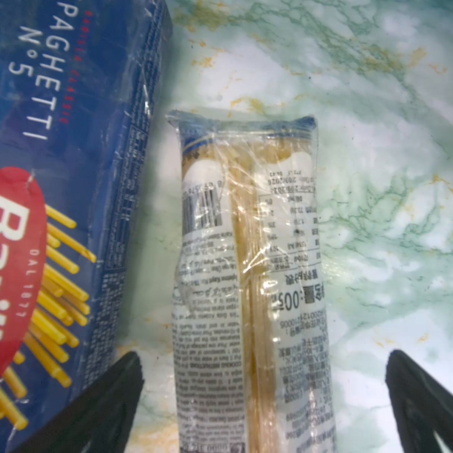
Question: hand lined up w/ the white label near 206,296 to within 5 cm? Answer yes or no.
Answer: Yes

Question: hand lined up w/ the Barilla pack to within 4 cm? Answer yes or no.
Answer: No

Question: Moving forward 5 cm along where it's aimed, does the hand stay short of the white label near 206,296? Answer yes or no.
Answer: No

Question: From the tips of the fingers, how far forward along the approach axis is the Barilla pack? Roughly is fine.
Answer: 1 cm

